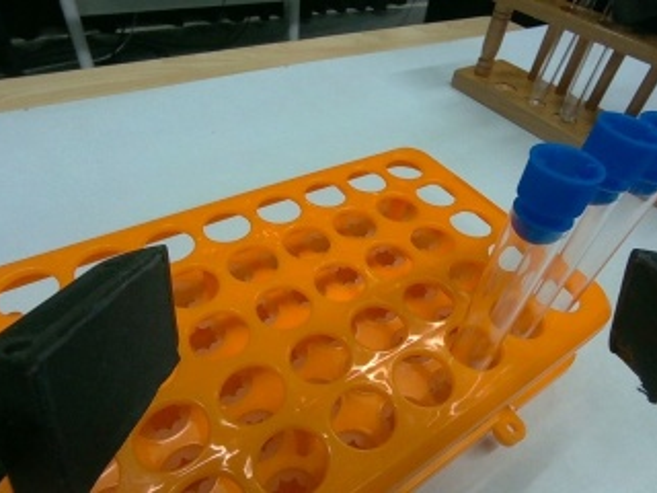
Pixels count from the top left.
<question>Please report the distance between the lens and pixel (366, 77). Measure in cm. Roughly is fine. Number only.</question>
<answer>40</answer>
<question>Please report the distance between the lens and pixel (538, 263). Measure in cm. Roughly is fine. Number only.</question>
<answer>11</answer>
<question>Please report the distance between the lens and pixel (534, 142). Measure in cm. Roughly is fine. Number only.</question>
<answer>34</answer>
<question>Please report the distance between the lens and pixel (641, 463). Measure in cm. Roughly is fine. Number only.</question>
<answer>17</answer>
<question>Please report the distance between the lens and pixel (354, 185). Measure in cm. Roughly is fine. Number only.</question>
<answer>20</answer>
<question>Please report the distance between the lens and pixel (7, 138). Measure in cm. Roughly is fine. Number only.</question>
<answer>29</answer>
